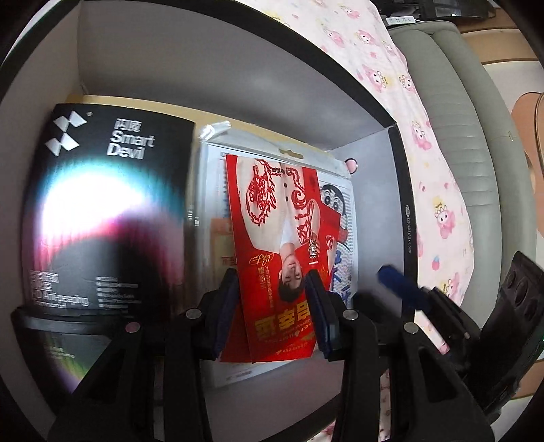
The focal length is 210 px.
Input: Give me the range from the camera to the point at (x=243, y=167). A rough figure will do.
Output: about 13 cm
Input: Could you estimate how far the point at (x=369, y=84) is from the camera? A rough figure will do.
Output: about 36 cm
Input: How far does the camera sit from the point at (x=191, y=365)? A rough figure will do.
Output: about 5 cm
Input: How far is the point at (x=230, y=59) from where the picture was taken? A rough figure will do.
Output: about 10 cm
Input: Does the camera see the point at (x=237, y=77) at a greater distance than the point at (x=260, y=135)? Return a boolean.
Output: false
